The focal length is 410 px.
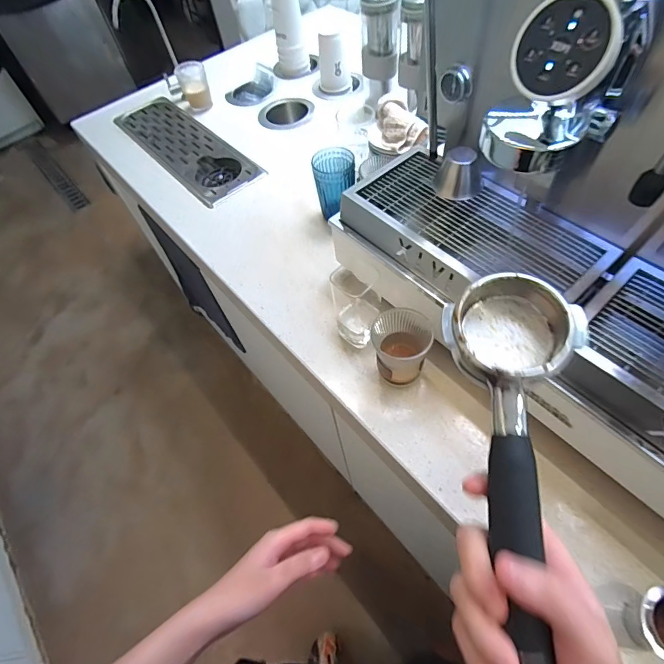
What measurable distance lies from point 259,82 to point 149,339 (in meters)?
1.138

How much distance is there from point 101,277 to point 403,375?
1.823 meters

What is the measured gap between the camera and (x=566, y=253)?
50.5 centimetres

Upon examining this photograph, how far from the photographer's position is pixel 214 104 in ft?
3.530

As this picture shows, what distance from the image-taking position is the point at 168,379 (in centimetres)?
162.0

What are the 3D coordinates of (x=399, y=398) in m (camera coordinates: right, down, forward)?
(0.100, 0.099, 0.604)

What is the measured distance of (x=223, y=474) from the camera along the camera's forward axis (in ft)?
4.504

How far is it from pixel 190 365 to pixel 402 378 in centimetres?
126.2

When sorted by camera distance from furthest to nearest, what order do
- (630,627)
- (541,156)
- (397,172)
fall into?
(397,172)
(630,627)
(541,156)

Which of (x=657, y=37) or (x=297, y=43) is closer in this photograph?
(x=657, y=37)

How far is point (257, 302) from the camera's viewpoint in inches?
28.57

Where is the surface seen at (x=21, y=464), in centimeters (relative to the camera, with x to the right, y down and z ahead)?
(-110.7, 47.2, 148.1)

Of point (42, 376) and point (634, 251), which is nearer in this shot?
point (634, 251)

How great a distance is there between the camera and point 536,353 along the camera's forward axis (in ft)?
0.827

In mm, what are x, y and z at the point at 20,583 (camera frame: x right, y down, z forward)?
(-922, 745, 1232)

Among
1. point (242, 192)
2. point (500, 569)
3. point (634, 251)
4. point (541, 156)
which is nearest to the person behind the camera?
point (500, 569)

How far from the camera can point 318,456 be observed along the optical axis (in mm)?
1364

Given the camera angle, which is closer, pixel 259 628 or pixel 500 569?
pixel 500 569

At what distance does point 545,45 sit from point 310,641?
4.333 feet

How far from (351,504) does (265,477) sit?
299 mm

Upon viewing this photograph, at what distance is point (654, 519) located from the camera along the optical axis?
48.3 centimetres

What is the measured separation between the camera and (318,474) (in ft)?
4.405

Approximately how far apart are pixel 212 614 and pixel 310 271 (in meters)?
0.539
